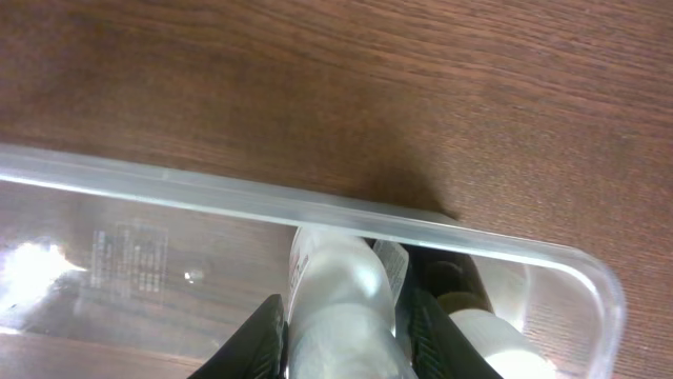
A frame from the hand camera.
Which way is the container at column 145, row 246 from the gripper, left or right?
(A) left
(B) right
A
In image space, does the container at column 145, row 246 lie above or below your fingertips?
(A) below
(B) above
B
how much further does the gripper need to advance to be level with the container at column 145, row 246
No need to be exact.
4 inches
